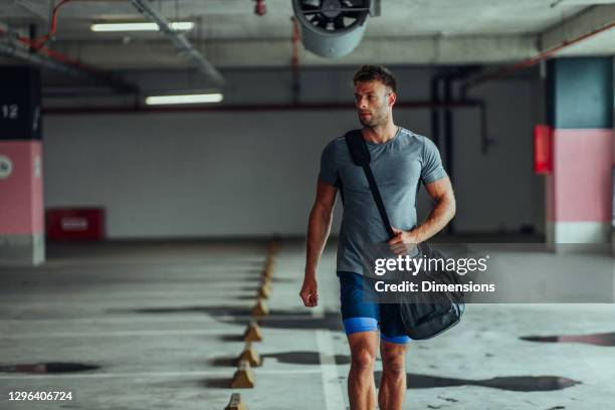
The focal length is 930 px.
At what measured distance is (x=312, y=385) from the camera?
6383mm

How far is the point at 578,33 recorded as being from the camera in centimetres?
1352

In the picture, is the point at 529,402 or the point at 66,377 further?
the point at 66,377

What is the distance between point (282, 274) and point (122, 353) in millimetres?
6396

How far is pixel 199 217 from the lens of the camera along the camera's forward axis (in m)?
22.6

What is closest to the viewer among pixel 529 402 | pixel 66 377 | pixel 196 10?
pixel 529 402

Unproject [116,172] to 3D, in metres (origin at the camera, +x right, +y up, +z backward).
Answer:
(-4.64, 0.79, -22.62)

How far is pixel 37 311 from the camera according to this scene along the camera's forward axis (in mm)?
10531

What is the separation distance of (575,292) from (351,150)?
805 centimetres

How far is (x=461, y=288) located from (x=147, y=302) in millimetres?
7458

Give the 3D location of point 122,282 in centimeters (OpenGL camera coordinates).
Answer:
(-267, -112, -1341)

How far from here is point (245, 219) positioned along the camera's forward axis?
2256 centimetres

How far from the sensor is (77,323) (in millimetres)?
9586

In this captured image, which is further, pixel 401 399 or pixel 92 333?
pixel 92 333

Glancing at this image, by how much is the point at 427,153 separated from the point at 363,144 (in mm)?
304

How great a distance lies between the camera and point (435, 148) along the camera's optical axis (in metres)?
4.31

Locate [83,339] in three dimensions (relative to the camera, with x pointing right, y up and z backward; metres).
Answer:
(-2.05, -1.23, -8.55)

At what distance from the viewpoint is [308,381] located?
21.4ft

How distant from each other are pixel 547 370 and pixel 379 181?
323 cm

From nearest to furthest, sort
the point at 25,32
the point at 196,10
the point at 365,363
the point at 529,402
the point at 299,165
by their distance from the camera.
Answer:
the point at 365,363, the point at 529,402, the point at 196,10, the point at 25,32, the point at 299,165

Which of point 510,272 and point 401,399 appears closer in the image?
point 401,399

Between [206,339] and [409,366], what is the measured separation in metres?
2.23

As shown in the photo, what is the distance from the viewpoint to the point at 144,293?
12016 millimetres
